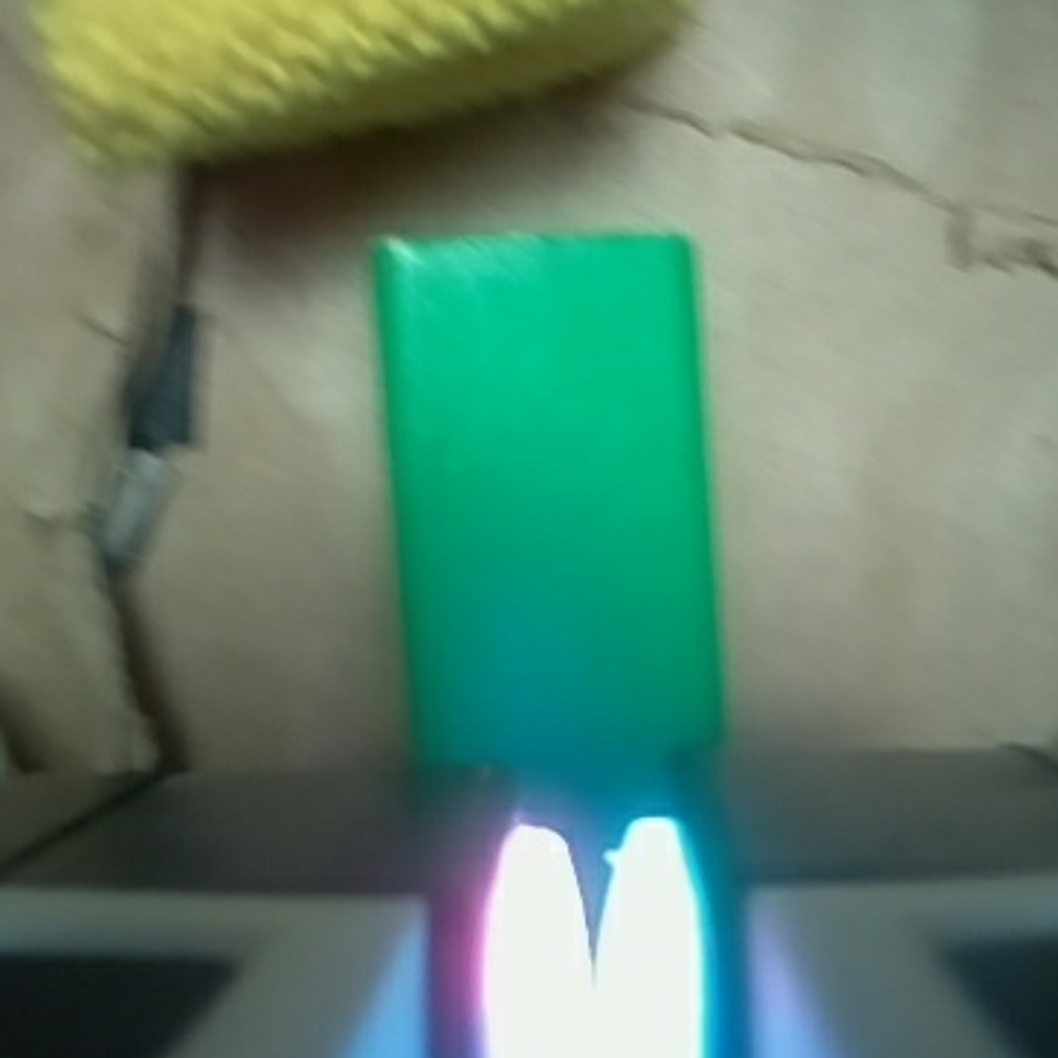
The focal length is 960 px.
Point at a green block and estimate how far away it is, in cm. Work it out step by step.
Position in the image: (543, 357)
Edges: (532, 235), (569, 773)
Size in the image = sqrt((569 - 532)^2 + (773 - 235)^2) = 539 px
Physical size: about 4.7 cm
Depth = focal length * physical size / size in the image = 960 * 4.7 / 539 = 8.4 cm
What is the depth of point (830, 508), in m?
0.098
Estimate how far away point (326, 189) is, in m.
0.095
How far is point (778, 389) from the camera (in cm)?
9.8
